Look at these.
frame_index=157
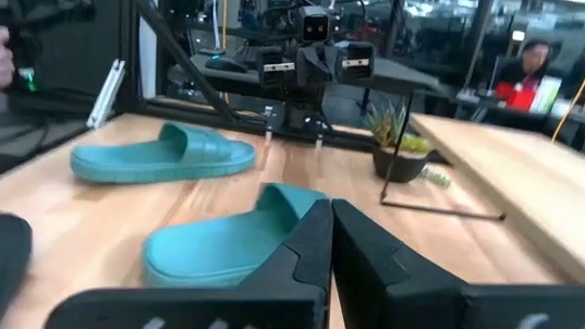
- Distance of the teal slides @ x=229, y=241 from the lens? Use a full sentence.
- In this image, the depth of the teal slides @ x=229, y=241 is roughly 35.1cm.
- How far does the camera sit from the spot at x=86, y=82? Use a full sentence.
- Seen from the camera, the spot at x=86, y=82 lies at a depth of 78.9cm.
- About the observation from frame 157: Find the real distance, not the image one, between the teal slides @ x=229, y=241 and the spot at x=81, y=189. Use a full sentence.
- The segment joining the teal slides @ x=229, y=241 and the spot at x=81, y=189 has a length of 22.6cm.
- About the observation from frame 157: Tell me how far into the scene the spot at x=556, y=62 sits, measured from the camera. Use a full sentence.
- The estimated depth of the spot at x=556, y=62 from the camera is 336.5cm.
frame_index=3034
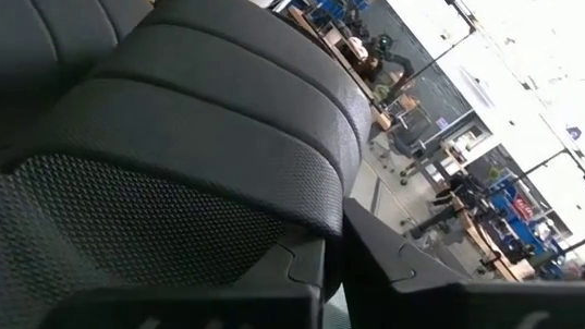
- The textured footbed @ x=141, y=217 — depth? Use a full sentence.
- By my estimate, the textured footbed @ x=141, y=217 is 9.1cm from the camera.
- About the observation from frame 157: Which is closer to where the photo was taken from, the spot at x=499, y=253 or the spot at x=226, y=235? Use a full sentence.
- Between the spot at x=499, y=253 and the spot at x=226, y=235, the one that comes first in depth is the spot at x=226, y=235.
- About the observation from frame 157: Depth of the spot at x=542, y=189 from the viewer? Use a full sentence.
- Seen from the camera, the spot at x=542, y=189 lies at a depth of 28.0cm.
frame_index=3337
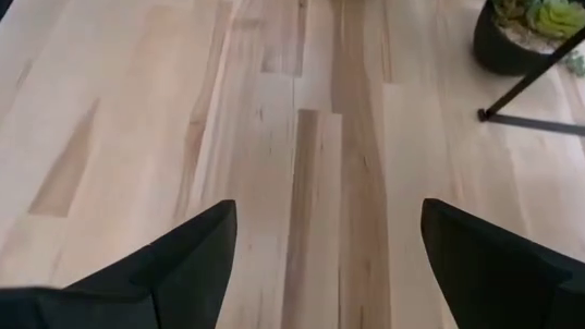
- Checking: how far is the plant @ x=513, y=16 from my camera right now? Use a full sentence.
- The plant @ x=513, y=16 is at a depth of 35.0cm.
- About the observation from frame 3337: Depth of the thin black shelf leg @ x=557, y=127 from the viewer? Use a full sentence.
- The thin black shelf leg @ x=557, y=127 is at a depth of 37.5cm.
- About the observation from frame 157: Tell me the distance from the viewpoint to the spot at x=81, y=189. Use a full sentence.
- The range from the camera to the spot at x=81, y=189 is 44.6cm.
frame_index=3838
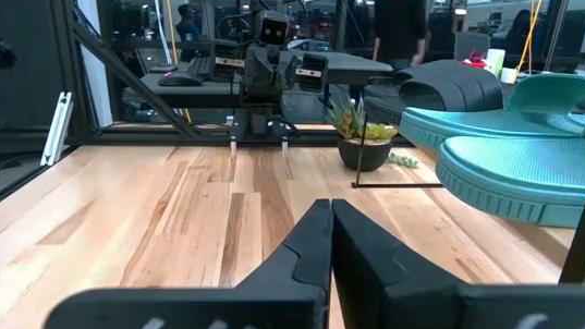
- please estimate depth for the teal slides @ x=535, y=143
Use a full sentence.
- The camera sees the teal slides @ x=535, y=143 at a depth of 23.7cm.
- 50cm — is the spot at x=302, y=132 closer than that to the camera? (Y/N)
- N.
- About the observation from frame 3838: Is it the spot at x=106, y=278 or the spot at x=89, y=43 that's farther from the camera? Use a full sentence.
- Ranking the spot at x=106, y=278 and the spot at x=89, y=43 by depth, the farther comes out as the spot at x=89, y=43.
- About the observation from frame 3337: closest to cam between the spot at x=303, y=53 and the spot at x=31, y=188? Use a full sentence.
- Between the spot at x=31, y=188 and the spot at x=303, y=53, the nearer to the camera turns out to be the spot at x=31, y=188.
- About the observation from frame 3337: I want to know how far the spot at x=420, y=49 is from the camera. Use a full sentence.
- From where the picture was taken, the spot at x=420, y=49 is about 40.1cm away.
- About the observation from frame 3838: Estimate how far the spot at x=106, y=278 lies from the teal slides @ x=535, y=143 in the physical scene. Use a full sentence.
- The spot at x=106, y=278 lies at a distance from the teal slides @ x=535, y=143 of about 39.6cm.
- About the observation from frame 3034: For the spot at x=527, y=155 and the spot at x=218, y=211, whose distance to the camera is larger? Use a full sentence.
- Of the spot at x=527, y=155 and the spot at x=218, y=211, the more remote from the camera is the spot at x=527, y=155.
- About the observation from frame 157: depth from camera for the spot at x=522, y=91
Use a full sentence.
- The distance from the camera to the spot at x=522, y=91 is 228.3cm.
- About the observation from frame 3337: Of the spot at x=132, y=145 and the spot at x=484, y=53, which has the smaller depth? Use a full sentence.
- Between the spot at x=132, y=145 and the spot at x=484, y=53, the one more in the foreground is the spot at x=132, y=145.
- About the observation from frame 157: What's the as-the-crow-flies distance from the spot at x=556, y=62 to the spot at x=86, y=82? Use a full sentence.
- The vector from the spot at x=556, y=62 to the spot at x=86, y=82 has a length of 409.5cm.
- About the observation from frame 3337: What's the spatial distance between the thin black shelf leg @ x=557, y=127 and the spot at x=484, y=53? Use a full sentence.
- The spot at x=484, y=53 lies at a distance from the thin black shelf leg @ x=557, y=127 of about 11.3cm.
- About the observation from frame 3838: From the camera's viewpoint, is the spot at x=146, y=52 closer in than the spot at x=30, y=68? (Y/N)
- N.
